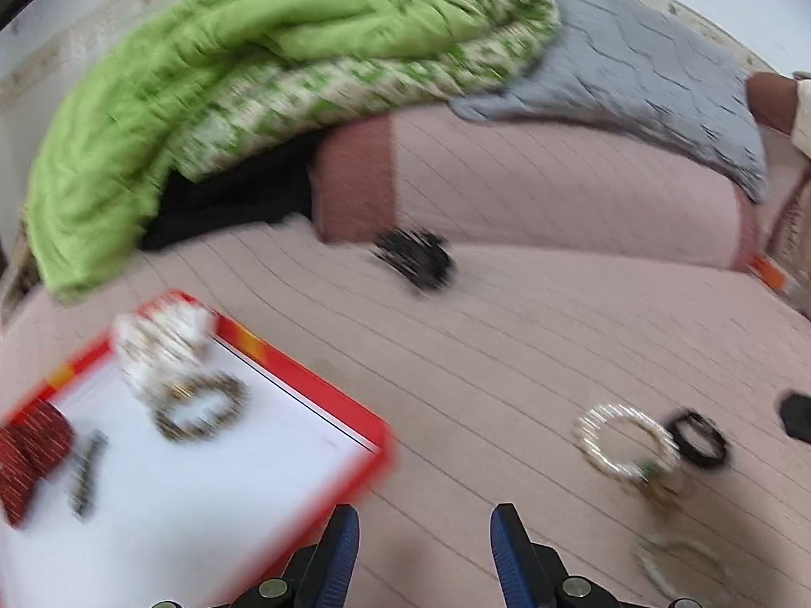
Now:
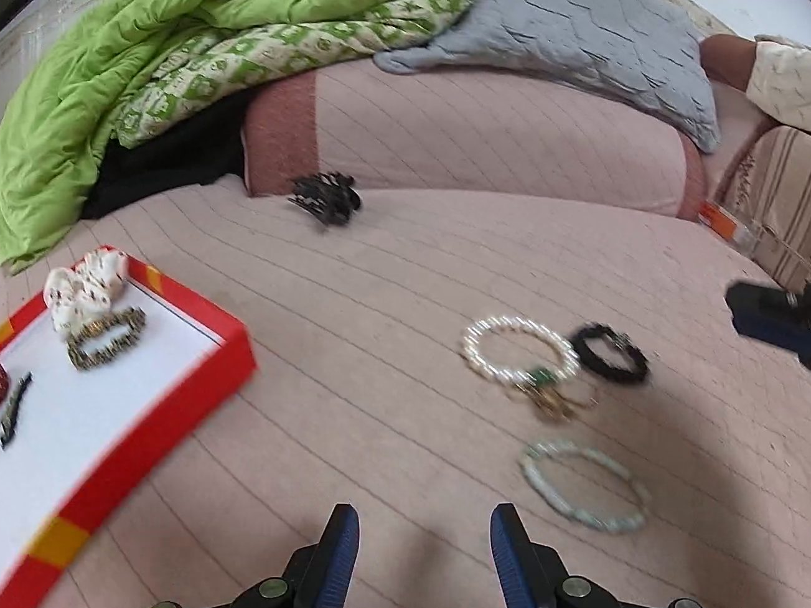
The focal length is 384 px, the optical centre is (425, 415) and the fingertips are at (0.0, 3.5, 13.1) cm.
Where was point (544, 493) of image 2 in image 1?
[656, 581]
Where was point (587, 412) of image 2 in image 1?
[685, 501]
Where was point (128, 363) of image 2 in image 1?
[231, 440]
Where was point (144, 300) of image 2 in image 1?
[238, 365]
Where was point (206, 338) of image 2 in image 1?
[331, 427]
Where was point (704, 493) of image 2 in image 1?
[771, 567]
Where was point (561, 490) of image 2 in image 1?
[669, 577]
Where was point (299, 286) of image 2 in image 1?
[409, 362]
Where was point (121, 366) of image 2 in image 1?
[222, 444]
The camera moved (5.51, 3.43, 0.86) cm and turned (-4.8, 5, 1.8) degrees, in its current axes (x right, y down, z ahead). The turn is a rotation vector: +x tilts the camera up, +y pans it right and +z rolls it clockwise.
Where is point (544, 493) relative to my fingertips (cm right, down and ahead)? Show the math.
Match in image 1: (656, 581)
Lens distortion: too large to triangulate
Estimated depth: about 17.3 cm
Right of the camera: about 5.6 cm
Down from the camera: about 3.7 cm
From the fingertips = (right, down, depth) - fingertips = (5.6, 3.7, 17.3) - (0.0, 3.5, 13.1) = (5.6, 0.2, 4.2) cm
Between the fingers? no
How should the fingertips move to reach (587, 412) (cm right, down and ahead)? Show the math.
Match in image 1: (685, 501)
Lens distortion: too large to triangulate
Estimated depth: about 20.9 cm
Right of the camera: about 9.4 cm
Down from the camera: about -0.2 cm
From the fingertips = (right, down, depth) - fingertips = (9.4, -0.2, 20.9) - (0.0, 3.5, 13.1) = (9.4, -3.7, 7.8) cm
Between the fingers? no
